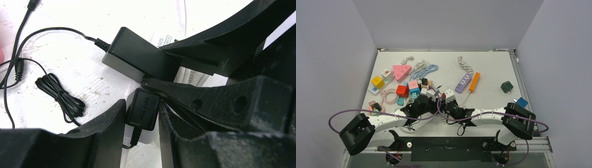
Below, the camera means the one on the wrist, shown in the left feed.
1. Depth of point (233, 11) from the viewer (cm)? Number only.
30.9
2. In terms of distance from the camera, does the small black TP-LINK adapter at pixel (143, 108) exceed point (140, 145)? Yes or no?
no
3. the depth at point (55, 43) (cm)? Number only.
19.3
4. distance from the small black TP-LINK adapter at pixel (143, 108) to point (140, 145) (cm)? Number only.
9.6
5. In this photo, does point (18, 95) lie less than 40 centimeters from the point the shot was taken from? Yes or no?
yes
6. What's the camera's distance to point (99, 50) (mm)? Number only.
210
